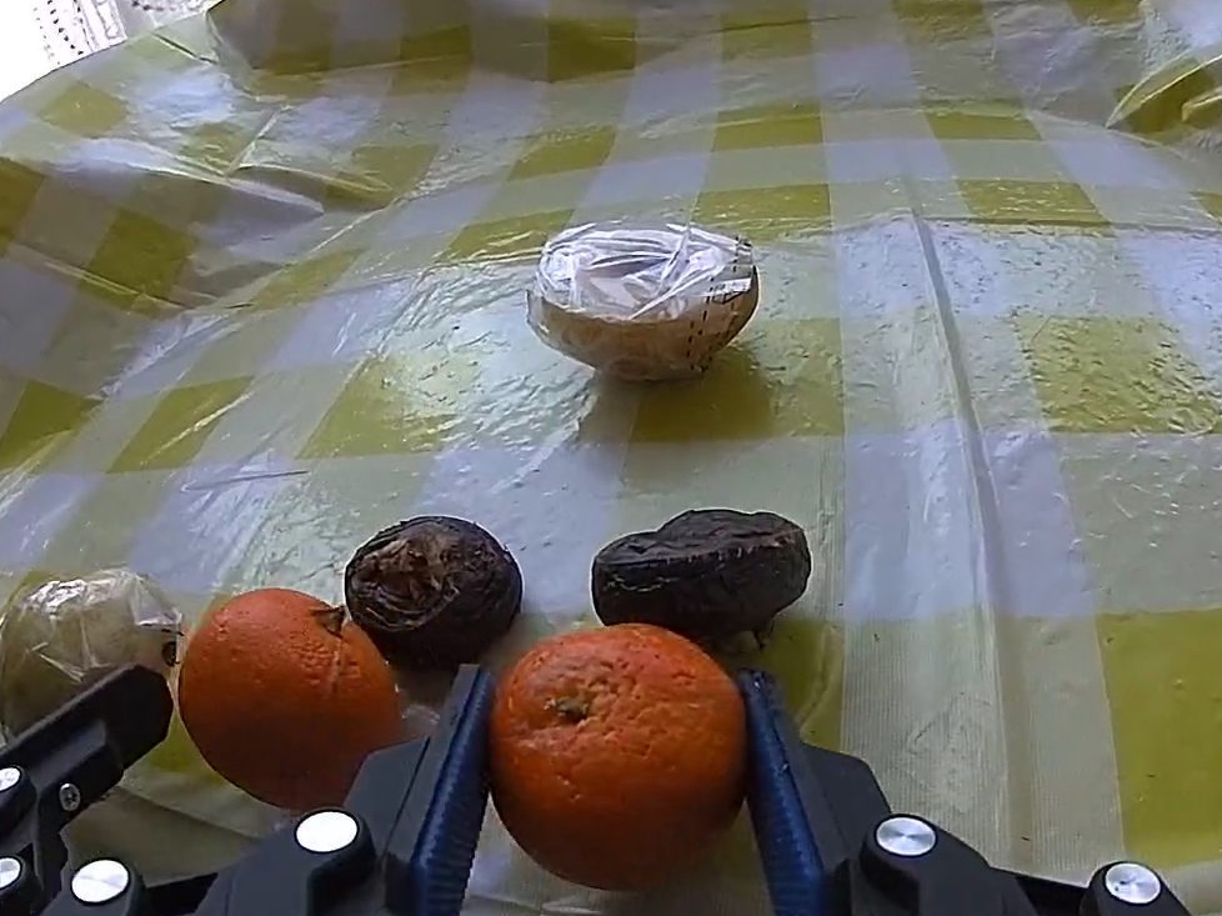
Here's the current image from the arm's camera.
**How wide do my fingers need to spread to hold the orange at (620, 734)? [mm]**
I'd say 36 mm.

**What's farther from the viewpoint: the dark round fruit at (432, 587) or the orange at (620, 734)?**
The dark round fruit is farther.

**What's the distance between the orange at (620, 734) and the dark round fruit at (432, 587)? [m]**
Around 0.072 m.

